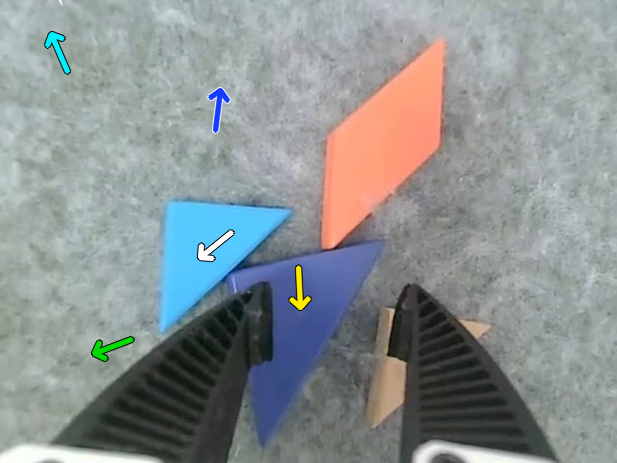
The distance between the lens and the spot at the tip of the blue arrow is 14.6 centimetres.
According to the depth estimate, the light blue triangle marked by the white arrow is 13.7 centimetres from the camera.
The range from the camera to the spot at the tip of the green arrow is 13.6 centimetres.
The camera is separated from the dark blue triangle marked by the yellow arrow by 14.3 centimetres.
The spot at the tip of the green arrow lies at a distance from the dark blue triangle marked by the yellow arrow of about 5.6 centimetres.
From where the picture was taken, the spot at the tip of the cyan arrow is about 13.4 centimetres away.
